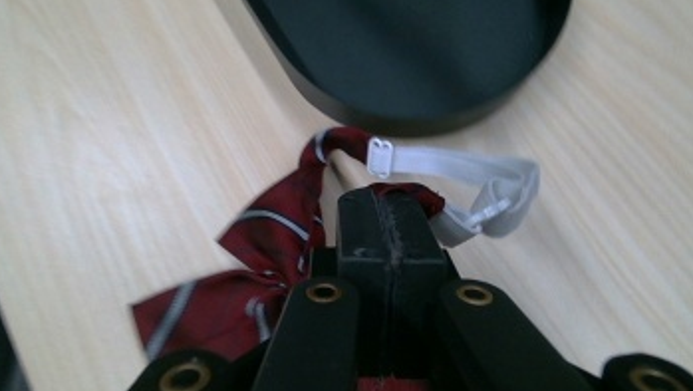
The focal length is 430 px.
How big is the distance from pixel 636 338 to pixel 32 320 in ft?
0.96

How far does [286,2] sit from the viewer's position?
0.24 metres

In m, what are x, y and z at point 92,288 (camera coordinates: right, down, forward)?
(-0.128, 0.047, 0.212)

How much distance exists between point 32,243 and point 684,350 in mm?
322

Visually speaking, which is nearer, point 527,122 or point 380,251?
point 380,251

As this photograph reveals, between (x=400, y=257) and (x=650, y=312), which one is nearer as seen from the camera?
(x=400, y=257)

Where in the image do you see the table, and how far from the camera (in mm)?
[92, 102], 233 mm

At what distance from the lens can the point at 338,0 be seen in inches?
9.44

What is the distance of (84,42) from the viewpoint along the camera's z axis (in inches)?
9.48

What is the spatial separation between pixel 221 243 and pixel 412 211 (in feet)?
0.43

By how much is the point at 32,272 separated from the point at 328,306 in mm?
216

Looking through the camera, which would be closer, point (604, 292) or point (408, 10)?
point (604, 292)

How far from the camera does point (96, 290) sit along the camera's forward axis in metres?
0.21

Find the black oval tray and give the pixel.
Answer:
[427,114]

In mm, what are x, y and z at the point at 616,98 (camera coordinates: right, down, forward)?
(141, -51, 229)

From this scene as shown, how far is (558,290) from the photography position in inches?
8.26

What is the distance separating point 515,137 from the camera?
0.739 feet

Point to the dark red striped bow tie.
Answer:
(273,241)

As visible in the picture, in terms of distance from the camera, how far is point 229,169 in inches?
8.80

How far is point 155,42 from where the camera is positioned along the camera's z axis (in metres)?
0.24
